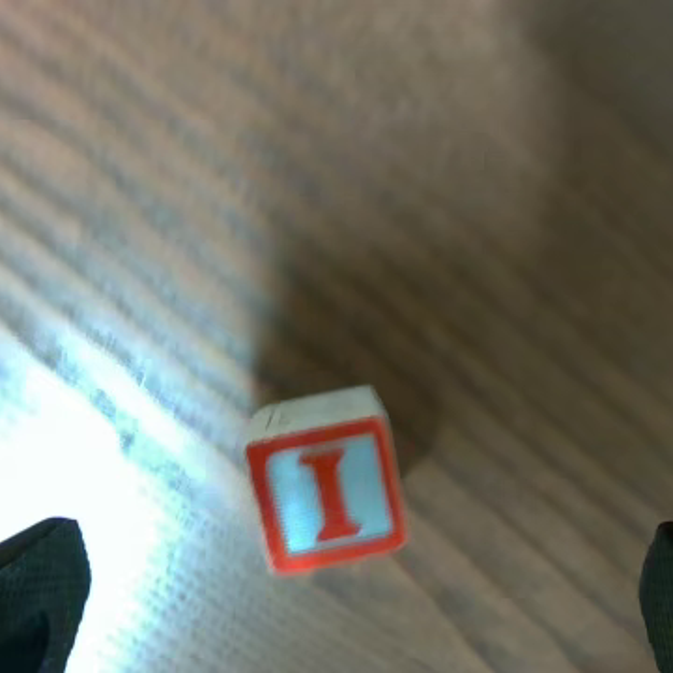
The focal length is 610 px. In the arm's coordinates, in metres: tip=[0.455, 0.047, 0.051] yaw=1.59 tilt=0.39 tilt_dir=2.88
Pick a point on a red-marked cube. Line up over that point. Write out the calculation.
Red-marked cube: pixel (320, 438)
Going straight down, the gripper lands at: (339, 488)
Gap right in the picture ≈ -0.004 m
Gap up in the picture ≈ 0.011 m
Picture right, in the arm's axes = (cos(yaw), sin(yaw)) = (cos(1.59), sin(1.59)) = (-0.019, 1.000)
Picture up, in the arm's axes = (-sin(yaw), cos(yaw)) = (-1.000, -0.019)
Move = gap right × picture right + gap up × picture up = -0.004 × (-0.019, 1.000) + 0.011 × (-1.000, -0.019) = (-0.011, -0.004) m
Target = tip + move = (0.455, 0.047) + (-0.011, -0.004) = (0.444, 0.043) m
Distance to move = √((-0.011)² + (-0.004)²) = 0.012 m
Lined up before the move (within 0.02 m)? 0.012 < 0.02, so yes
